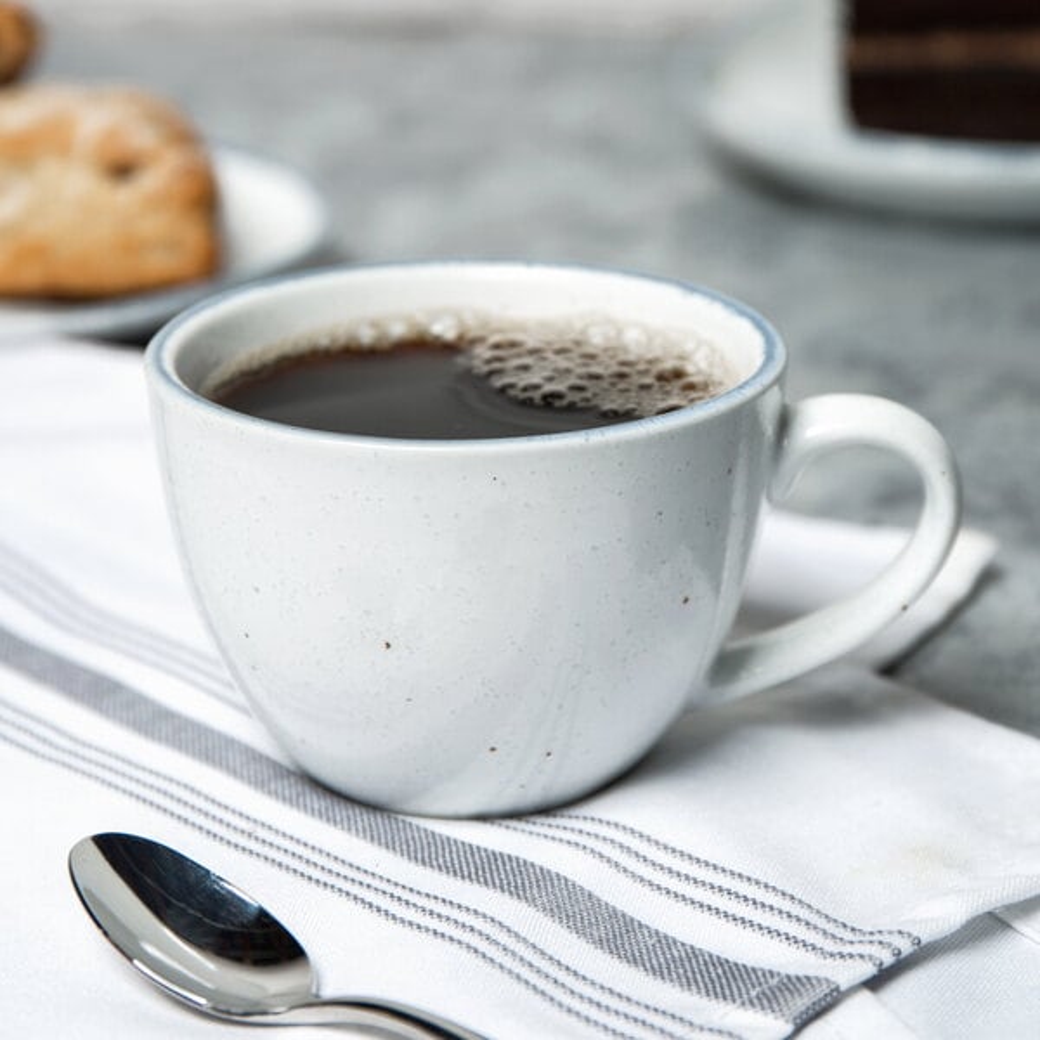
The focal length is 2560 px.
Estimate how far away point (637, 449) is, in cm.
35.2
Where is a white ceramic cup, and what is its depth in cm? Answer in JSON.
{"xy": [501, 546], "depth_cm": 35.3}
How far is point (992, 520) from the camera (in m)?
0.488
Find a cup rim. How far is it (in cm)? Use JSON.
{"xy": [529, 441], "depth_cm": 34.8}
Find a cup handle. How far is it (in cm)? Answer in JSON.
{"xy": [888, 585], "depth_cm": 39.3}
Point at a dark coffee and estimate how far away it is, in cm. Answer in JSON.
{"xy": [470, 377], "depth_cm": 40.4}
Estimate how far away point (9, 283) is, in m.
0.579
